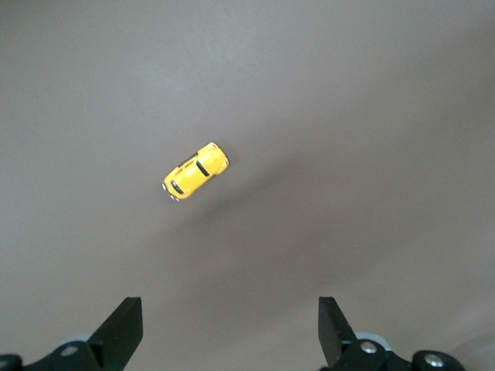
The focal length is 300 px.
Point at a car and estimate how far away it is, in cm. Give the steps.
Position in the image: (195, 171)
Opposite edges: (168, 192), (223, 151)
Apparent size = sqrt((223 - 168)^2 + (192 - 151)^2) = 69 px
Actual size ≈ 11.0 cm
Depth = focal length * actual size / apparent size = 300 * 11.0 / 69 = 47.8 cm
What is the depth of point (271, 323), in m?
0.580
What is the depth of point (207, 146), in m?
0.469
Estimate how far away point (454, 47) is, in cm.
47.5
